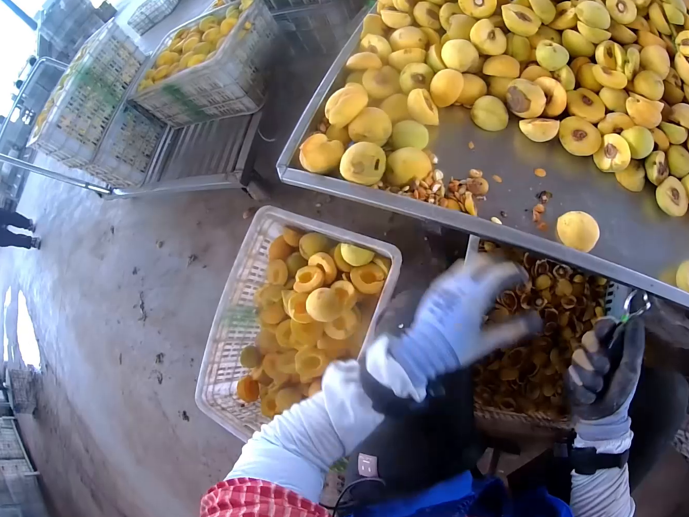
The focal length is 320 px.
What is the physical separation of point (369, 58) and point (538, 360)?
69.0cm

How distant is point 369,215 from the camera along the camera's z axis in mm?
917

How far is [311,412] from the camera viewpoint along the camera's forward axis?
0.307 metres

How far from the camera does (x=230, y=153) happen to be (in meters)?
0.946

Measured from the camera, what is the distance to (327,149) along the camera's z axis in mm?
484

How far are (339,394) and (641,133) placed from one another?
0.599 meters

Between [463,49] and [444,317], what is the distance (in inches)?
17.72

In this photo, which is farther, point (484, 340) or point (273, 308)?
point (273, 308)

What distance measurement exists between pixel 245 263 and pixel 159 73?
0.820 m

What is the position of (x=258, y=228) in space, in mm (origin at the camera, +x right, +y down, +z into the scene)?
(-203, -68, 728)

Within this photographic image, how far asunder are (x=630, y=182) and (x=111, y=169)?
154.0cm

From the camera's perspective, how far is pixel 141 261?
127.1 cm

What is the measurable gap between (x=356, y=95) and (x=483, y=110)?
21.1 cm

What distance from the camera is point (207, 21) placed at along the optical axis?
2.760 ft

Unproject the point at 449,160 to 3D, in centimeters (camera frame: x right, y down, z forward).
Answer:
(16.5, -15.9, 47.7)

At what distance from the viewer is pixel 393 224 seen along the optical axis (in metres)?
0.913

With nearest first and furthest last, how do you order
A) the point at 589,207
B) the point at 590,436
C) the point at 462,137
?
1. the point at 590,436
2. the point at 589,207
3. the point at 462,137

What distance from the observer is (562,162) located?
16.63 inches

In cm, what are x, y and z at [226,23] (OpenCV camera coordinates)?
(-40.5, -72.2, 75.2)

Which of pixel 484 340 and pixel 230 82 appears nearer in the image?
pixel 484 340

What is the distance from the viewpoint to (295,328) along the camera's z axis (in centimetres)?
65.1

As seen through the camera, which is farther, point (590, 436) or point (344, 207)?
point (344, 207)

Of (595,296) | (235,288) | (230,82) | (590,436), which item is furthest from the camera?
(230,82)
